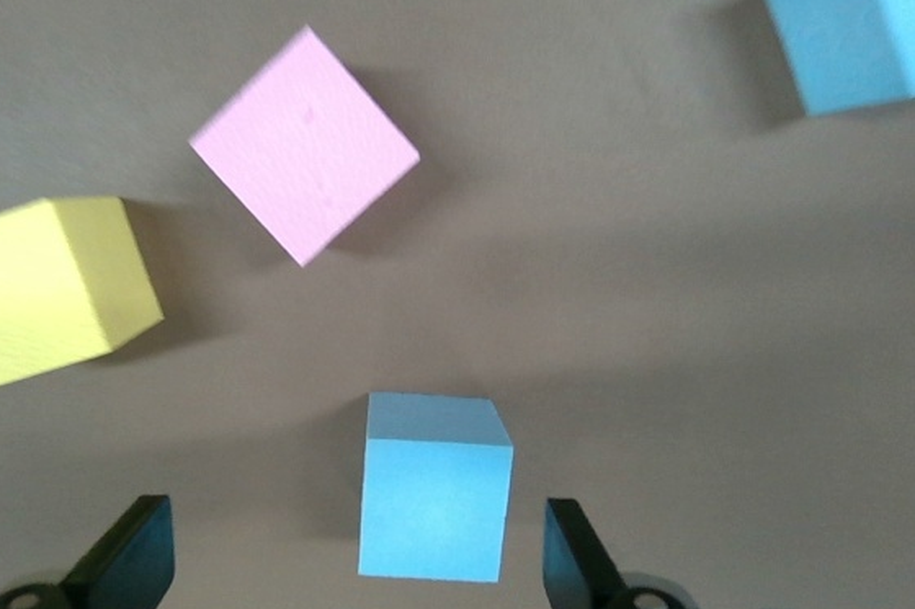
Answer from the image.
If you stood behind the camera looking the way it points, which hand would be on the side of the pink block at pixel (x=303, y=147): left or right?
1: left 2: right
1
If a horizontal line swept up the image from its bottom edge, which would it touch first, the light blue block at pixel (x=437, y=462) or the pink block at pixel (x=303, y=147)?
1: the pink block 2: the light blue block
2
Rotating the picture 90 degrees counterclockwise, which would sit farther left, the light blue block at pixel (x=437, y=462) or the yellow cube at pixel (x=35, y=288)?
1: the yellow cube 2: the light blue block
1
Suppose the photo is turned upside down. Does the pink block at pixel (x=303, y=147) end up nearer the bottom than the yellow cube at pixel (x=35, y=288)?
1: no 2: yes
2
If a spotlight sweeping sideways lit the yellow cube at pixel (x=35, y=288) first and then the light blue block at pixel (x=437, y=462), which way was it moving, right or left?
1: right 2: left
1
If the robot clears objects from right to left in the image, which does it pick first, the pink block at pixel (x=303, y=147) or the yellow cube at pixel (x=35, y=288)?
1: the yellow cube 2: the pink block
2
